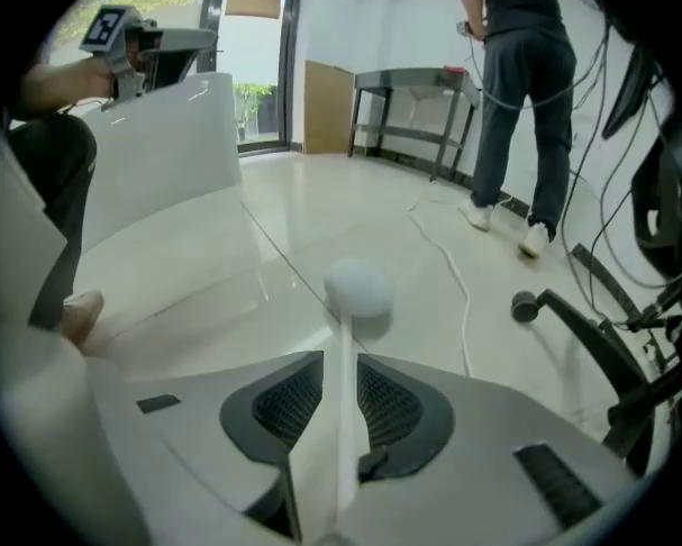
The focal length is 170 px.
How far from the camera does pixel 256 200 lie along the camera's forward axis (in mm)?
577

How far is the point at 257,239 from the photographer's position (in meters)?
0.40

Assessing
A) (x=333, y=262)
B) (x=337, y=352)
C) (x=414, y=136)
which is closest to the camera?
(x=337, y=352)

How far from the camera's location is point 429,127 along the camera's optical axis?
1.15m

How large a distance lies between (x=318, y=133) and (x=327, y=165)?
30.95 inches

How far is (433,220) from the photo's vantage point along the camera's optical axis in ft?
1.84

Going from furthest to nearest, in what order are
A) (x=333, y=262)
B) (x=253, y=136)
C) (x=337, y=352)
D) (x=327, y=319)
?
(x=253, y=136) > (x=333, y=262) > (x=327, y=319) > (x=337, y=352)

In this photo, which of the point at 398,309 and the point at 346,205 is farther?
the point at 346,205

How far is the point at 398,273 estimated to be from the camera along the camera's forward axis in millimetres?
343

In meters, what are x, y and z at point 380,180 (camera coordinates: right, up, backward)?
(0.230, 0.549, -0.910)

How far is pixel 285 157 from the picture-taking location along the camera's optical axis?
1.35 meters

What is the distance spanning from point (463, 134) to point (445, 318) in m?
1.64

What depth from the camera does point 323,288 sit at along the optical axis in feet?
1.00

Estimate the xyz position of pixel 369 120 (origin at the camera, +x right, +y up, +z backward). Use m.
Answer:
(0.291, 1.638, -1.434)

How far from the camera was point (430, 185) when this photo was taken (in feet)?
3.22

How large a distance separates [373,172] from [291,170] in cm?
55.4

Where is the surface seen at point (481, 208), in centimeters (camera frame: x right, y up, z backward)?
(57.6, 26.5, -54.7)

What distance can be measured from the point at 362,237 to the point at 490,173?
56.9 cm

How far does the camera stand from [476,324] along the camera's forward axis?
25.8cm

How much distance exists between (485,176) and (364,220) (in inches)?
20.37

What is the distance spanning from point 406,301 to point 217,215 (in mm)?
624

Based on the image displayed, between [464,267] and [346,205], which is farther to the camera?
[346,205]
